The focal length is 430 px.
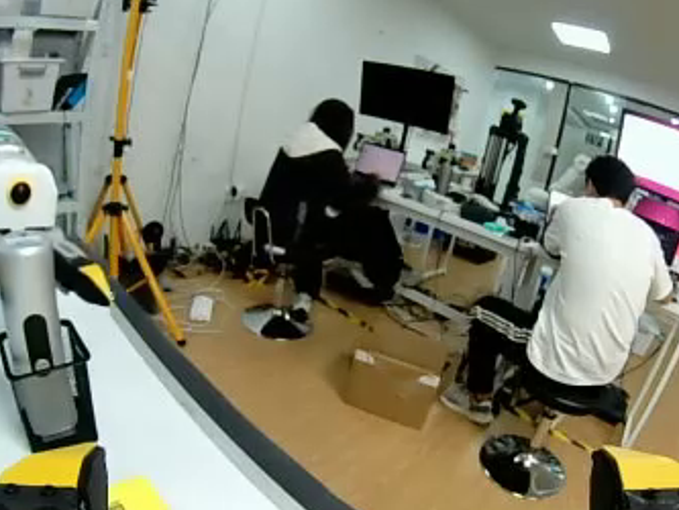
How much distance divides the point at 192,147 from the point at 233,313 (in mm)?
1197

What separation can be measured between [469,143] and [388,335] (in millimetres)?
3963

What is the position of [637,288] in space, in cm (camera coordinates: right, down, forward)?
(95.4, 10.1, 114.0)

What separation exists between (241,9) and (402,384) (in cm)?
258.0

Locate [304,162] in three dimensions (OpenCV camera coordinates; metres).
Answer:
(-0.151, -0.404, 1.843)

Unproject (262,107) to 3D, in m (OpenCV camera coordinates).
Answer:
(-0.572, -1.089, 3.009)

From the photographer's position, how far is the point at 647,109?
13.602 feet

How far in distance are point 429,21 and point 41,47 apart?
3849mm

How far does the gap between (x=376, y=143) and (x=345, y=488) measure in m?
1.760

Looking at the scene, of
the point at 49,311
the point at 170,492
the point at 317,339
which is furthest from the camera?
the point at 317,339

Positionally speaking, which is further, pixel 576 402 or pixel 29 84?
pixel 29 84

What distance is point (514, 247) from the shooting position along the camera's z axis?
65.69 inches

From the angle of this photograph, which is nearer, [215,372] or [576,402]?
[576,402]

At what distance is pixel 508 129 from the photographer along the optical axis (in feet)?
12.902

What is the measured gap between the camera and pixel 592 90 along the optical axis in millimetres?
4544

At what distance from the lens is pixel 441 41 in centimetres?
432.4

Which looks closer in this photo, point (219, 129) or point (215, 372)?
point (215, 372)

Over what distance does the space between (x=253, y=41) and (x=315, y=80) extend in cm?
68.1

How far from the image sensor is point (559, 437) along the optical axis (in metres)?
1.627

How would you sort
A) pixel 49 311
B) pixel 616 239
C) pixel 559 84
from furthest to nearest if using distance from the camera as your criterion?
pixel 559 84
pixel 616 239
pixel 49 311

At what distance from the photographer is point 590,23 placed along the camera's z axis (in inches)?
128.72

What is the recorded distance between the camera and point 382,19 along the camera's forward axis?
357.8cm

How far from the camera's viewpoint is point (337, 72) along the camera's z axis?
11.239 feet
